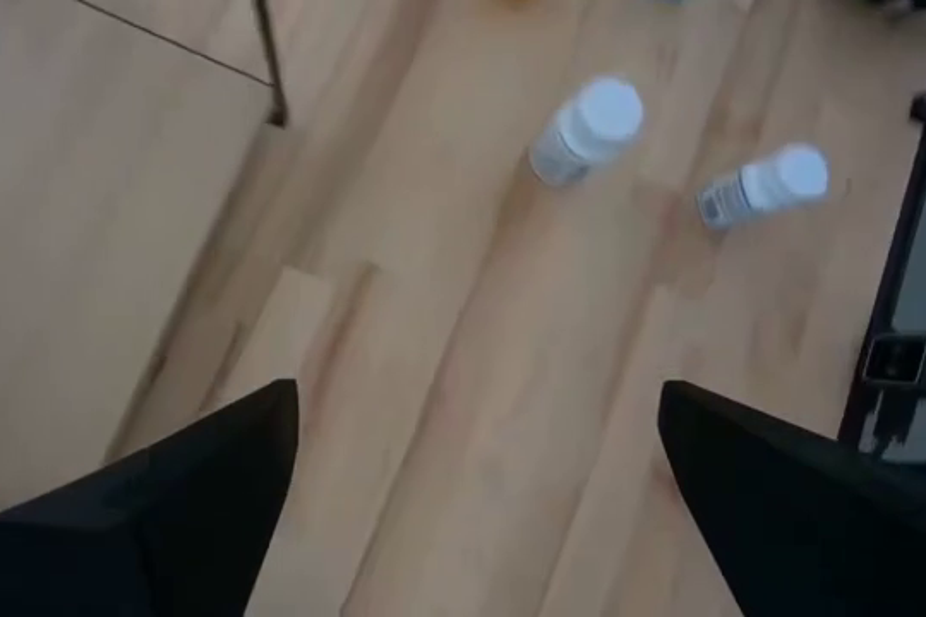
Is the white-capped medicine bottle at [592, 131] to your left, gripper-wise? True or false?

false

How should the TCP move vertically in its camera image, up or down, to point straight at the white-capped medicine bottle at [592, 131]?

up

